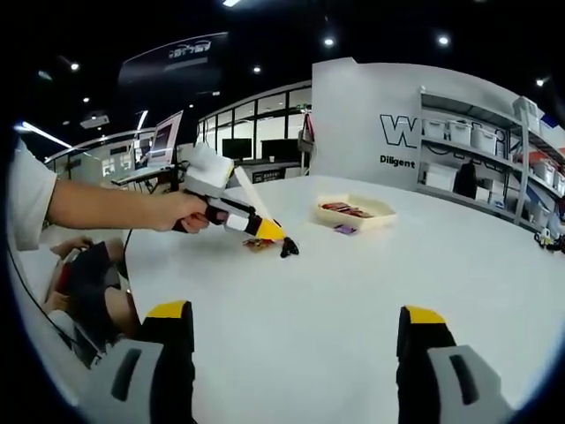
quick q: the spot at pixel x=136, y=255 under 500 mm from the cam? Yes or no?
Yes
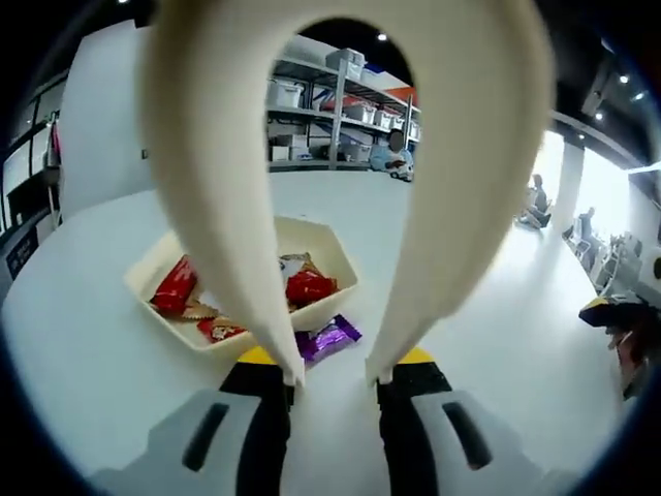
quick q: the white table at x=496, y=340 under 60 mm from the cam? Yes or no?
No
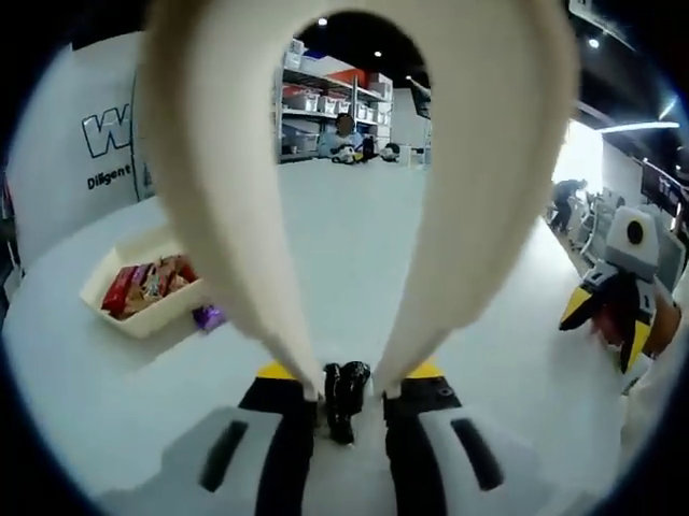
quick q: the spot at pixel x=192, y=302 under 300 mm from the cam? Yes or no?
Yes
